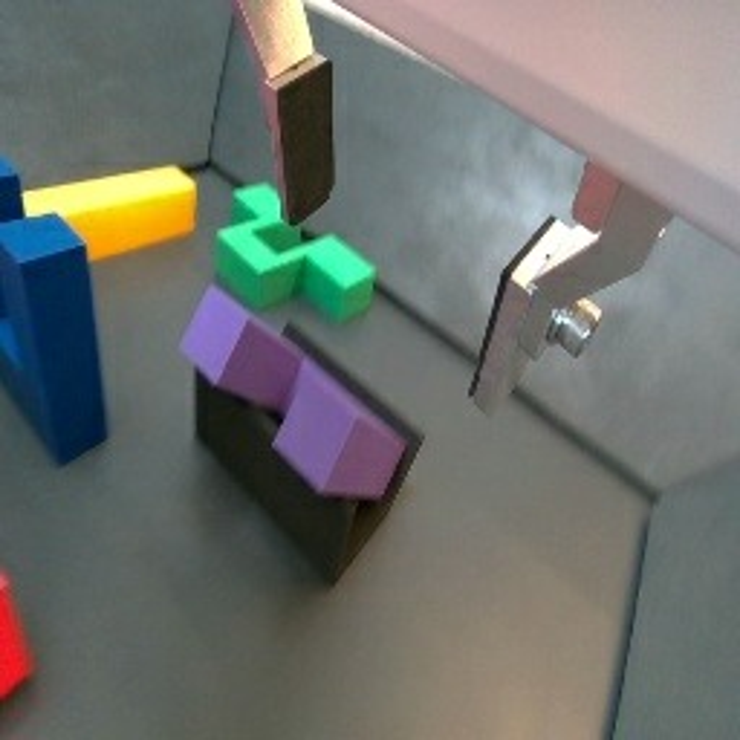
Input: In terms of distance to the camera, which is greater: the spot at (680, 631) or the spot at (137, 122)?
Output: I'd go with the spot at (137, 122).
Input: Distance from the spot at (475, 492) to the black fixture at (284, 492)?
Output: Around 5.6 inches, point to point.
Input: How far is the black fixture at (284, 492) from me, looking through this camera?
Output: It's about 9.9 inches away.
Input: What depth does the camera see the spot at (547, 513) at?
Output: Roughly 12.9 inches from the viewpoint.
